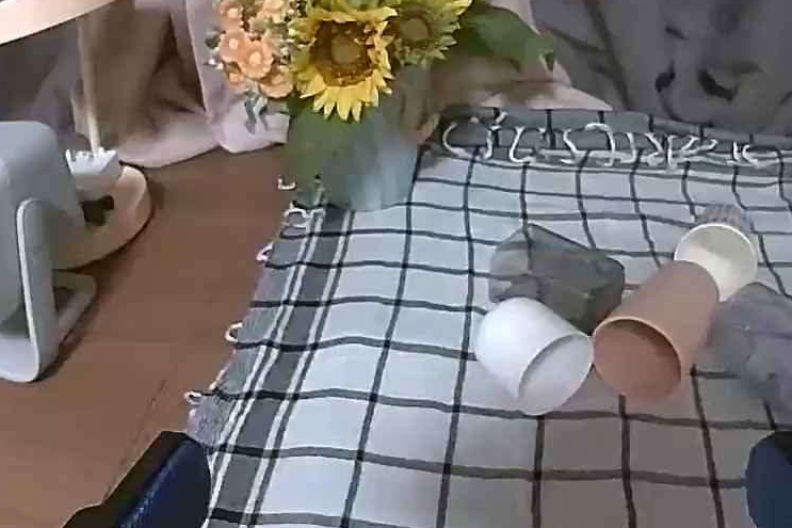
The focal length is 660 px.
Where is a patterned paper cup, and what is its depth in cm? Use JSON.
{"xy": [716, 251], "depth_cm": 53.5}
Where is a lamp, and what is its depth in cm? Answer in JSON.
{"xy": [52, 5], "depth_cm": 45.4}
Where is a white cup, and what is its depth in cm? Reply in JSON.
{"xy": [532, 354], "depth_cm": 42.0}
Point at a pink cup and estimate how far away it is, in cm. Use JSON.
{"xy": [647, 335], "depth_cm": 45.6}
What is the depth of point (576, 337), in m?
0.438
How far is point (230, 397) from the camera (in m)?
0.459
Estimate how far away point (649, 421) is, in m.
0.447
